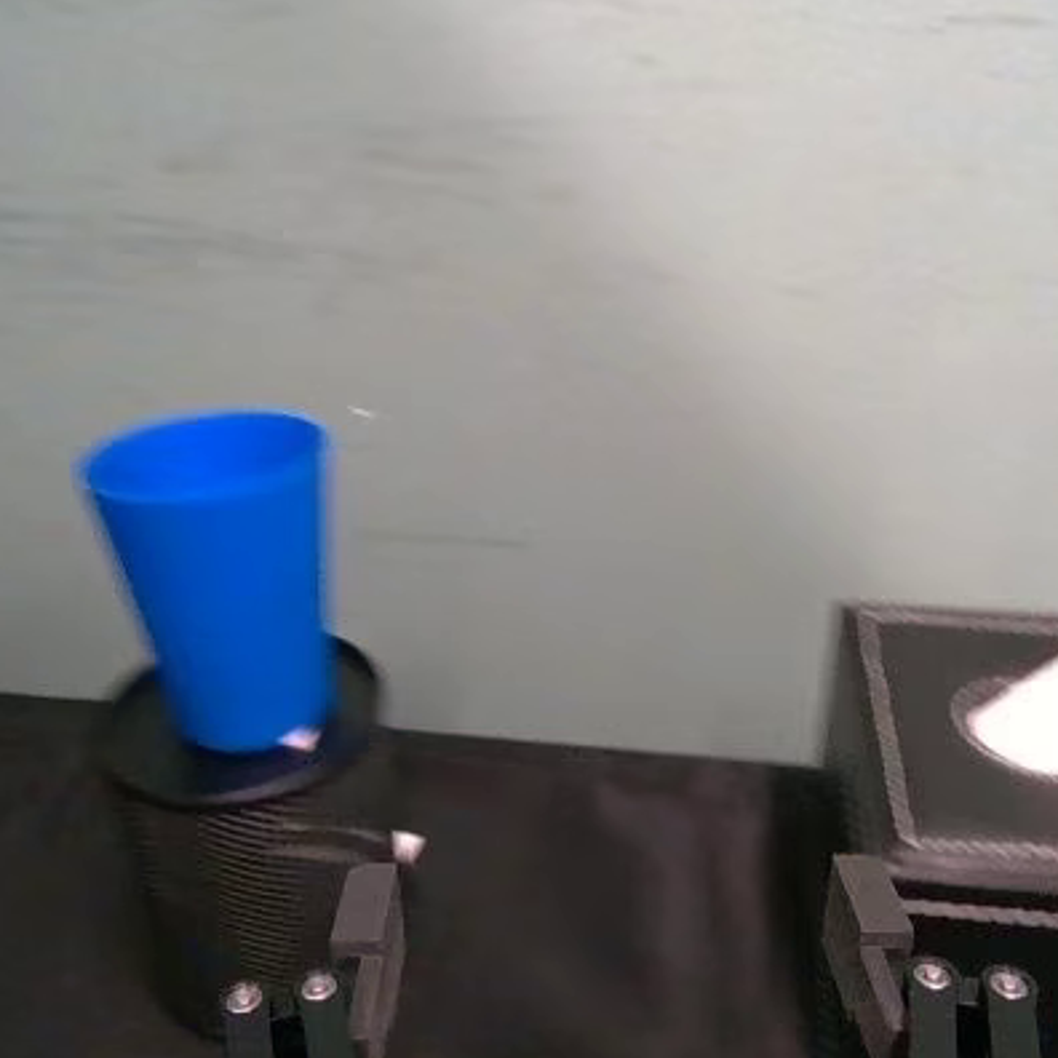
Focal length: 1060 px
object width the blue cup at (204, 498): 1.9 in.
